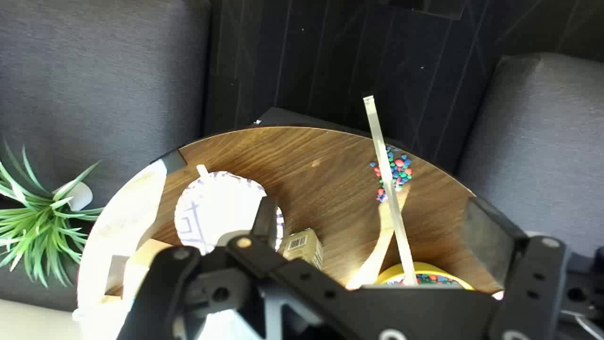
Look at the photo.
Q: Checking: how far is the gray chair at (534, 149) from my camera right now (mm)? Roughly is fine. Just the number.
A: 1010
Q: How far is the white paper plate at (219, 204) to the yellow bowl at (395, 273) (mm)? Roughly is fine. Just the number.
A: 264
